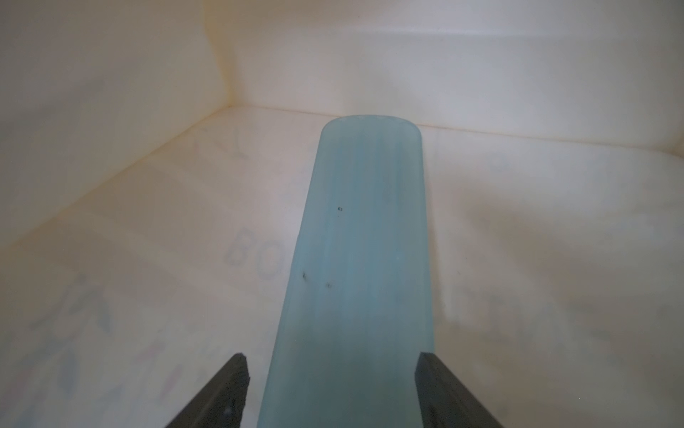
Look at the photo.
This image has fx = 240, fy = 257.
Ranking the teal pencil case @ (363, 259) and the spot at (391, 154) by depth, the farther comes out as the spot at (391, 154).
Measured from the camera, the spot at (256, 170) is 8 inches away.
Comparing how far the spot at (448, 381) and the spot at (441, 210) are from the camera, the nearer is the spot at (448, 381).
